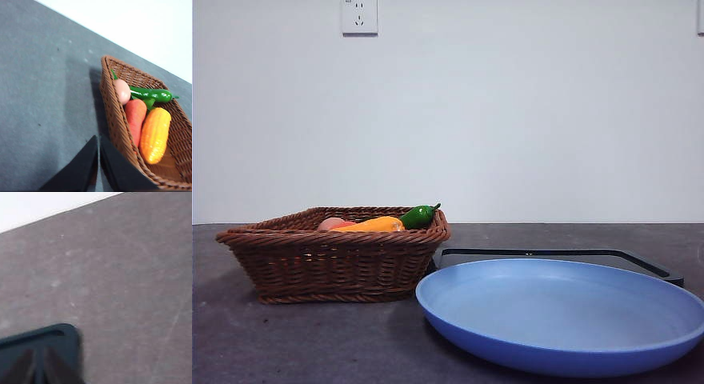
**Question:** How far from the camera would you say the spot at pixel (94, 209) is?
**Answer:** about 0.692 m

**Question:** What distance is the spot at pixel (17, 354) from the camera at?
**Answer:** about 0.384 m

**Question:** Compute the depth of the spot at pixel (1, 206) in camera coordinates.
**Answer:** about 0.714 m

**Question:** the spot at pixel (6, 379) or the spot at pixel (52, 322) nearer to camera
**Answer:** the spot at pixel (6, 379)

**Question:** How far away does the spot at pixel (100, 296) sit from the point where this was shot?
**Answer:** about 0.436 m

